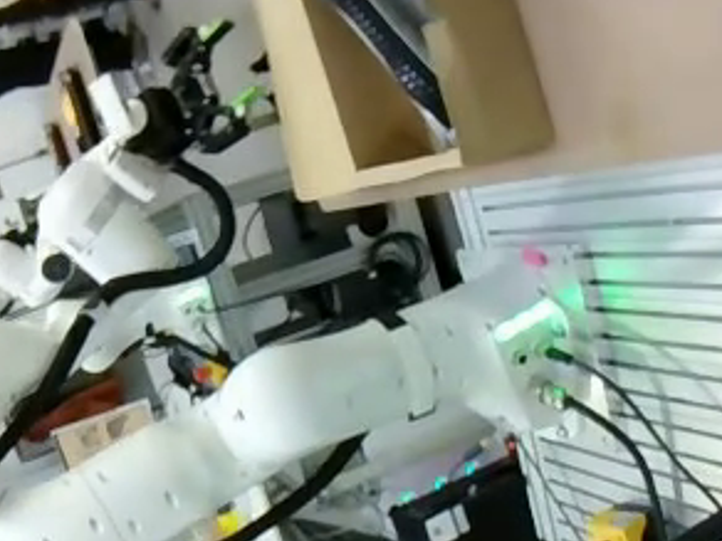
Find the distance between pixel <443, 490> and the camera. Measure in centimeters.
Around 242.2 centimeters.
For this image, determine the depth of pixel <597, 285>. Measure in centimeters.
Around 92.4 centimeters.
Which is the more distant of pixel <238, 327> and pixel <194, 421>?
Pixel <238, 327>.
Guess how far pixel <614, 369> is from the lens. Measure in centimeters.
Around 93.5 centimeters.
